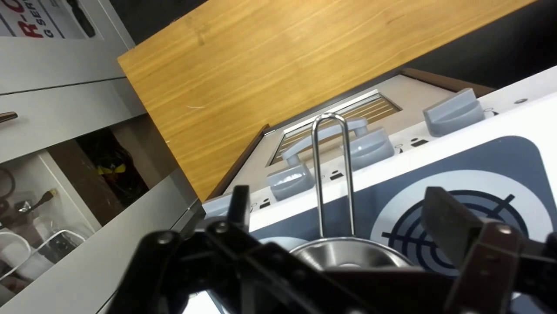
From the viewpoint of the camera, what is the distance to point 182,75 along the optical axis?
73.1 cm

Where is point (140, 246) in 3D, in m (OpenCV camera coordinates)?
(-0.045, 0.029, 0.104)

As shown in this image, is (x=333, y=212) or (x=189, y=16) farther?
(x=189, y=16)

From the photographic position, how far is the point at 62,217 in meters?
0.69

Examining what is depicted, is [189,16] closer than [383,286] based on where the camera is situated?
No

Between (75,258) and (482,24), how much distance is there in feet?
2.85

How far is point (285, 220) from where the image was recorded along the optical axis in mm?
232

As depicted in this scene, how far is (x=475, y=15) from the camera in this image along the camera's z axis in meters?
0.59

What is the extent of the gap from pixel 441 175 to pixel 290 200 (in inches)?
4.01

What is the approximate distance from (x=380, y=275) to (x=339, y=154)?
23.3cm

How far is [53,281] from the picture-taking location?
53.8cm

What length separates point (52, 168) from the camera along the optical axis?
671 millimetres

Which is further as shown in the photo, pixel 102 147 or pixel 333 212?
pixel 102 147

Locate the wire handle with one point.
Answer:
[349,181]

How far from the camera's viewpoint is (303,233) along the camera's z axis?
9.19 inches

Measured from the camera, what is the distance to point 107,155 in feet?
3.11

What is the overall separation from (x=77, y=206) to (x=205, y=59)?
1.384ft

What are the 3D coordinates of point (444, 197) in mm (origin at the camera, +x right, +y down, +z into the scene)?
(74, 17, 143)
